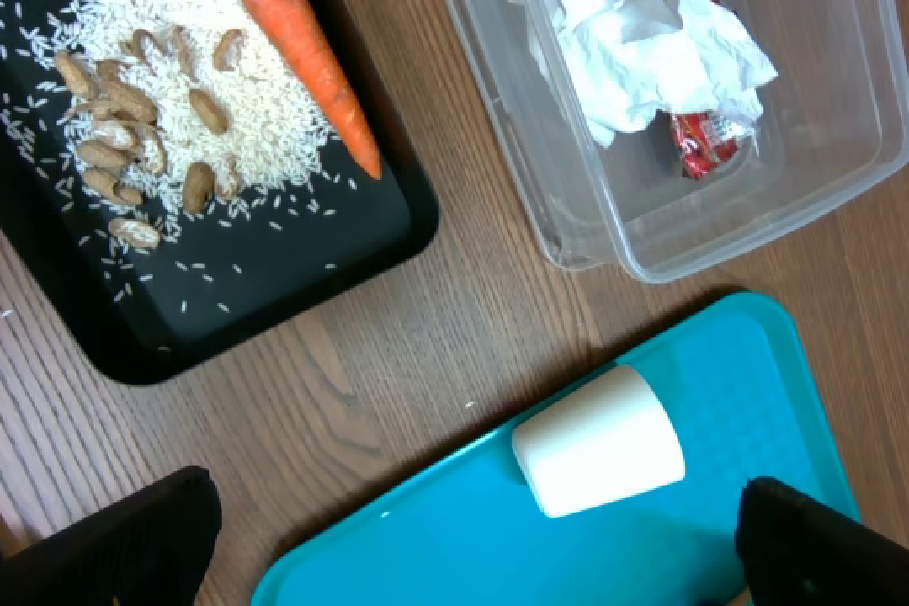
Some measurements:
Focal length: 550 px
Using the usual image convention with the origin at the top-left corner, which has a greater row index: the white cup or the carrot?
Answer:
the white cup
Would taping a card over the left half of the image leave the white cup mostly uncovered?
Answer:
yes
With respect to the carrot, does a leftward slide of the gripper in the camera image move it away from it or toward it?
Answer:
toward it
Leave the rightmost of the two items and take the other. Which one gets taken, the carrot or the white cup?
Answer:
the carrot
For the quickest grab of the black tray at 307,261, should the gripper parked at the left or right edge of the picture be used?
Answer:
left
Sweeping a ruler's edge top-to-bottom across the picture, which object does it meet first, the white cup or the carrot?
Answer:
the carrot
